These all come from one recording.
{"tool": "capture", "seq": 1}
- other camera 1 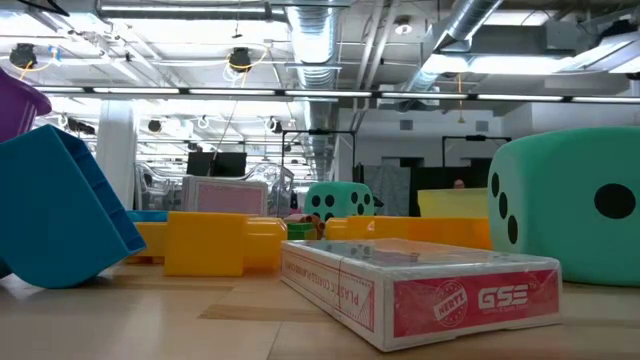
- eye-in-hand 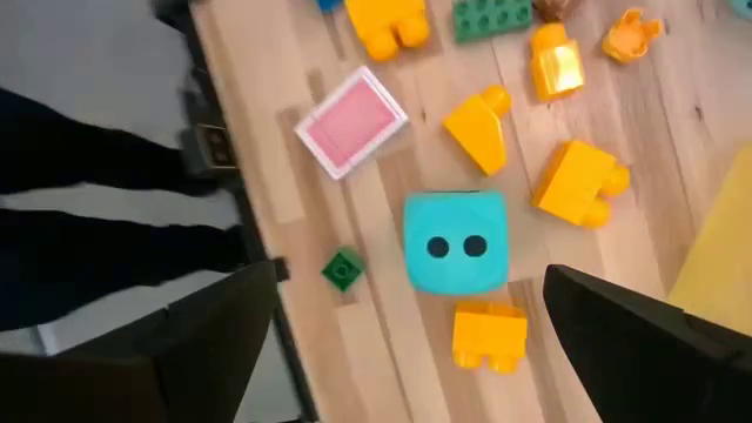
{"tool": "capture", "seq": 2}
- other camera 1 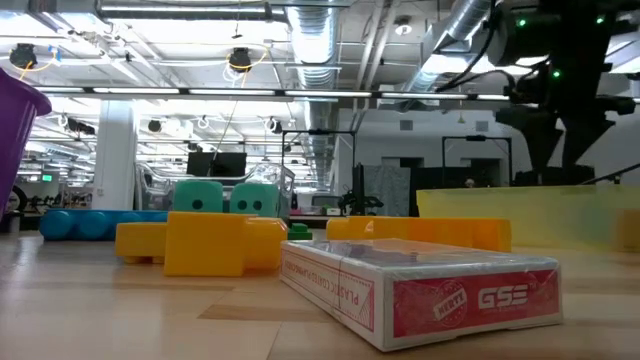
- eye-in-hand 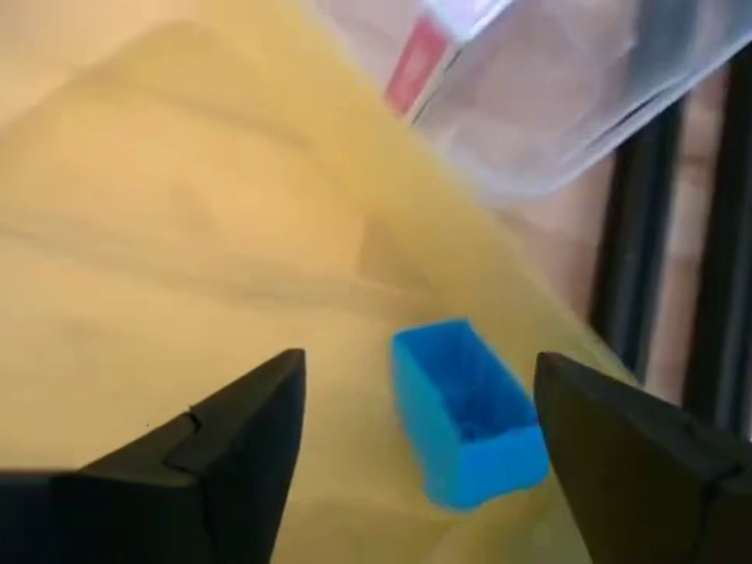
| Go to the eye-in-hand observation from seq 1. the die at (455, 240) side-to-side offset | right by 2.0 inches |
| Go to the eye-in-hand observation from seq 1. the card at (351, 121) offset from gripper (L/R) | left by 1.4 inches |
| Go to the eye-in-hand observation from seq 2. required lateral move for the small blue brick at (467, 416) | right |
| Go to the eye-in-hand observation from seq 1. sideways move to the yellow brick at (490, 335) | right by 3.6 inches |
